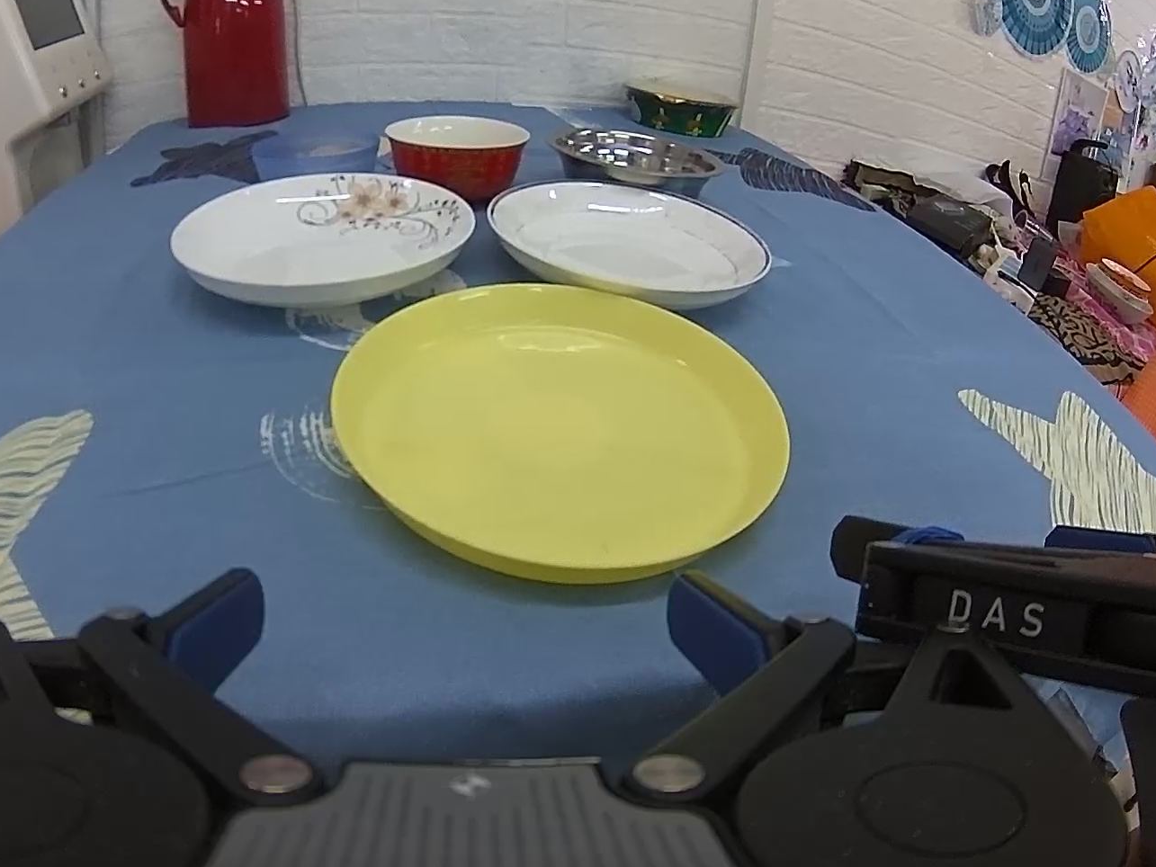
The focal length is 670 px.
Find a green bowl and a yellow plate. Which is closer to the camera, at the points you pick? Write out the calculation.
Green bowl: pixel (667, 111), depth ~ 78.1 cm
Yellow plate: pixel (572, 436), depth ~ 27.1 cm
Compare the depths: 27.1 < 78.1
Closer to the camera: yellow plate
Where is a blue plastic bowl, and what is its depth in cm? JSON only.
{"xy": [343, 152], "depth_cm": 61.3}
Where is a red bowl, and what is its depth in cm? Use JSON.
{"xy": [472, 156], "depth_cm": 44.1}
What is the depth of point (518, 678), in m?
0.184
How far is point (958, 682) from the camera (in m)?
0.072
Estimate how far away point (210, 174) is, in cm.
56.1
